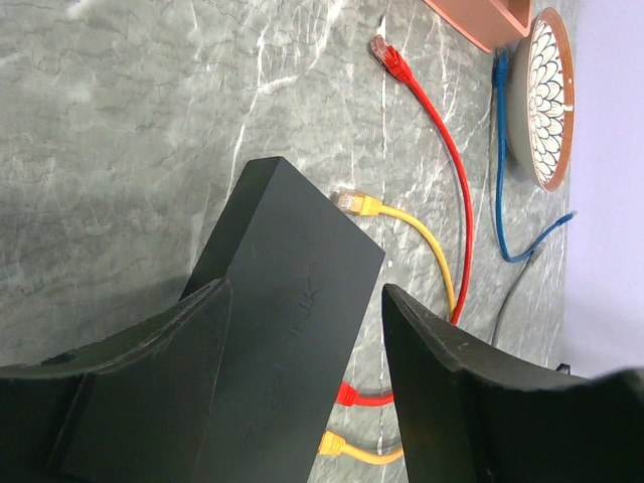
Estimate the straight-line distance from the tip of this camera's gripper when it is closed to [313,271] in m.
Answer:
0.047

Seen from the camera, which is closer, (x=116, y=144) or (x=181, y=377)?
(x=181, y=377)

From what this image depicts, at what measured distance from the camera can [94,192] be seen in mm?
146

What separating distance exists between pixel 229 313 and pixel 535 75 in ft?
1.693

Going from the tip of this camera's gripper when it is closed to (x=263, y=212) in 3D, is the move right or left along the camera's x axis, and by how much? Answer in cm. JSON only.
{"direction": "left", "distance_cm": 1.9}

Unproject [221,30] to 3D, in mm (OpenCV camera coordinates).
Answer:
(-46, -98, 180)

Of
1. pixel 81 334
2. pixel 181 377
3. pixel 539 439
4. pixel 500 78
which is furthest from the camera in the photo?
pixel 500 78

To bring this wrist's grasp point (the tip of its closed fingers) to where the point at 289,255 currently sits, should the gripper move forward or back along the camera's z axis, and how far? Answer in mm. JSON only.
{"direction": "forward", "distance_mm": 35}

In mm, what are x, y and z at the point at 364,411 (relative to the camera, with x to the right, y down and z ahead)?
(31, 119, 280)

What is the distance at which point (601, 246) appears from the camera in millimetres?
722

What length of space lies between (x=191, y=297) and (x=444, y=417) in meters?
0.082

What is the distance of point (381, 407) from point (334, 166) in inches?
7.20

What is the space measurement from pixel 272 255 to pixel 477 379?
0.125 metres

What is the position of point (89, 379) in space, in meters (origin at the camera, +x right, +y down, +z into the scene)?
(-0.036, 0.021, 0.061)

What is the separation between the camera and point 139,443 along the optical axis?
78mm

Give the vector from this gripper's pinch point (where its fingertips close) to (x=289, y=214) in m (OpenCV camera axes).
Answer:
(-0.009, -0.031, 0.034)

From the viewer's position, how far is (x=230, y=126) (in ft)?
0.614

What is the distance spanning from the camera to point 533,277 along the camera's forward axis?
570 millimetres

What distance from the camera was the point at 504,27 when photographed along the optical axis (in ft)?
1.159

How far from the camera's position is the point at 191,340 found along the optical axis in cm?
10.8

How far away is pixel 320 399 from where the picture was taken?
0.206 metres

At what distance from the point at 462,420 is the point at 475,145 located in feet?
1.232

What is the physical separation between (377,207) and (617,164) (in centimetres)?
66.7

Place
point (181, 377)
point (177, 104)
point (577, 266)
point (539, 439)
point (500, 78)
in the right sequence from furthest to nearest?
point (577, 266), point (500, 78), point (177, 104), point (181, 377), point (539, 439)

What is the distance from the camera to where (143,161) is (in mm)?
158

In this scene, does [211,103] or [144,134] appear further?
[211,103]

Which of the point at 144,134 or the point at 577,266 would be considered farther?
the point at 577,266
